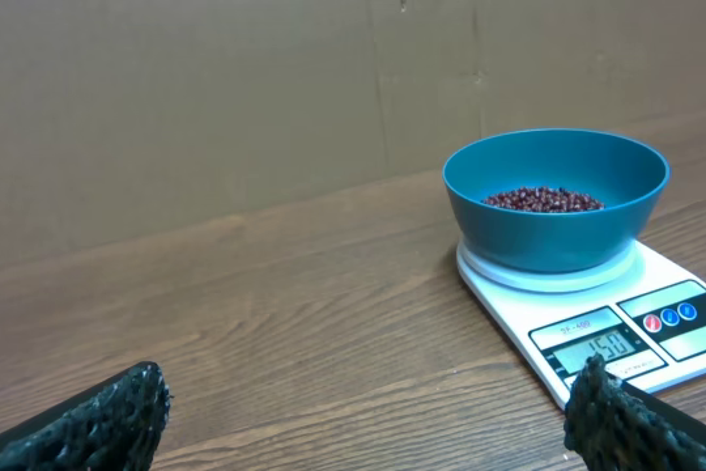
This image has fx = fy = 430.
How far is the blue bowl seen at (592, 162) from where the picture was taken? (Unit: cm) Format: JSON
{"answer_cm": 38.7}
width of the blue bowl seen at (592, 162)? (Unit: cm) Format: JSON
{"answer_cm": 13.8}
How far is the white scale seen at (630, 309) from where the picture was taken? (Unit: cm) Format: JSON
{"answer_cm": 30.2}
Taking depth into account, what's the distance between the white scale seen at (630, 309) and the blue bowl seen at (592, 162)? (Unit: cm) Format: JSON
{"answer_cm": 14.8}
